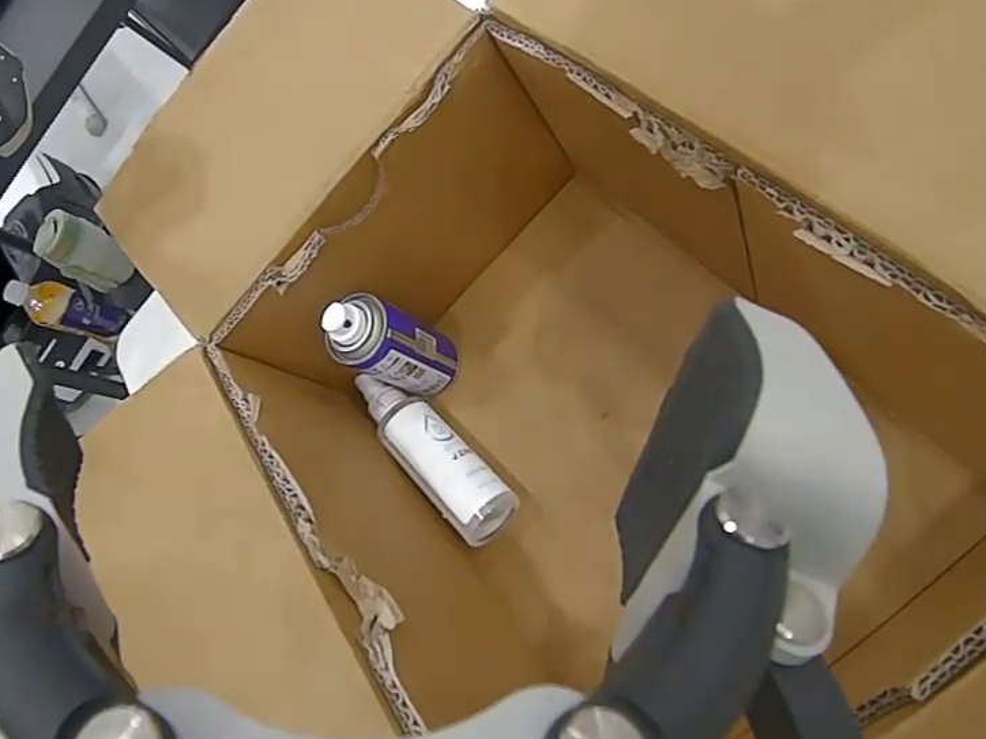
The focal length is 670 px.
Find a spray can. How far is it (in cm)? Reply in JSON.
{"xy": [372, 336], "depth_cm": 37.2}
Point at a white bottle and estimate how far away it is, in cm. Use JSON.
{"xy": [444, 466], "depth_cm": 38.1}
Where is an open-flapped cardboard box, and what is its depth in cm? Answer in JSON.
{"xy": [850, 82], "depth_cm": 21.8}
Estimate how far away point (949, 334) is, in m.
0.20
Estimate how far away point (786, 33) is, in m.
0.23
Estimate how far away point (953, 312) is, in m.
0.19
